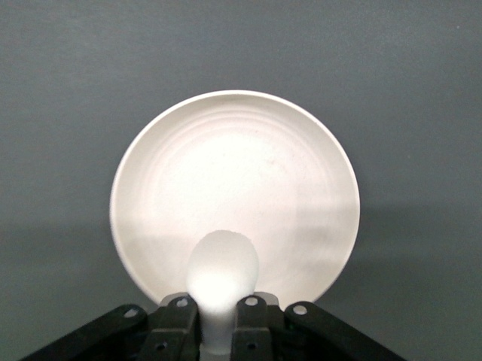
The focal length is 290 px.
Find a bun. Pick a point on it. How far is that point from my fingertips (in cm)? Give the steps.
Where the fingertips would meet: at (225, 293), depth ≈ 16.4 cm
Bun: at (222, 274), depth ≈ 12.5 cm
Ahead = object depth - fingertip depth = 12.5 - 16.4 = -3.9 cm
Right of the fingertips ≈ 0.1 cm
Down from the fingertips ≈ -2.3 cm
Distance = √(ahead² + right² + down²) = √((-3.9)² + 0.1² + (-2.3)²) = 4.5 cm
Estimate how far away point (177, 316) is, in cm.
11.1
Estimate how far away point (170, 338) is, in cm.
9.1
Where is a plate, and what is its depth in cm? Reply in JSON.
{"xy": [235, 187], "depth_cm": 25.2}
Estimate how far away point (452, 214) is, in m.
0.27
